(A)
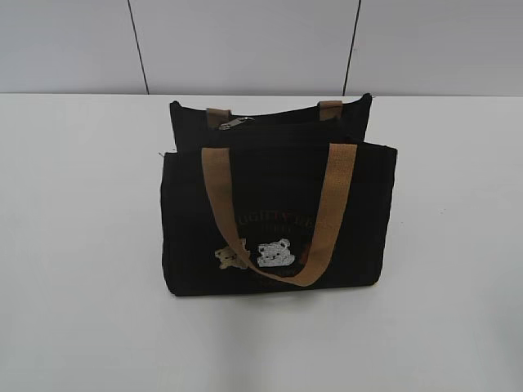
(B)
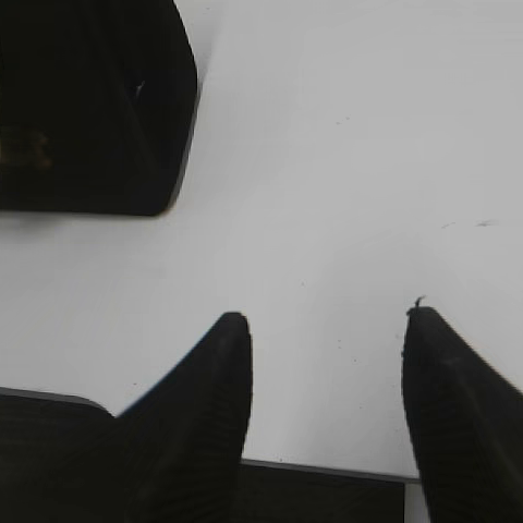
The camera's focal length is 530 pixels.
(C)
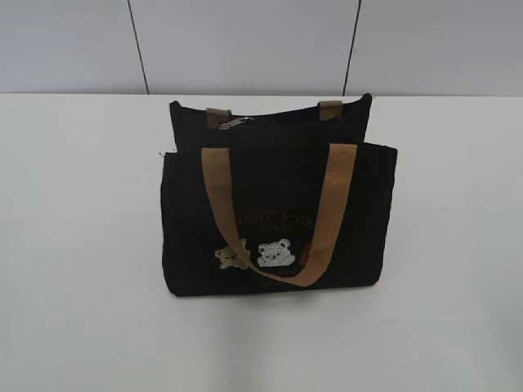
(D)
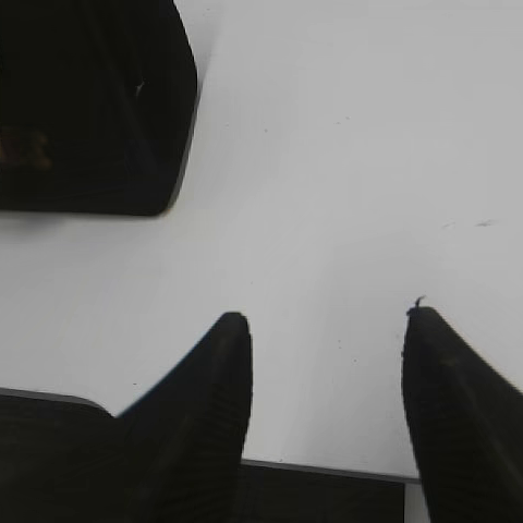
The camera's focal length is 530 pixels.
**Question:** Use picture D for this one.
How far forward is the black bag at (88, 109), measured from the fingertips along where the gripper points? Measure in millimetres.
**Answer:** 234 mm

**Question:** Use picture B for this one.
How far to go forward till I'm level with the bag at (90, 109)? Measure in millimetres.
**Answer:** 234 mm

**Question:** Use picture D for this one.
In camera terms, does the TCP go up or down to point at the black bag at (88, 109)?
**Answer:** up

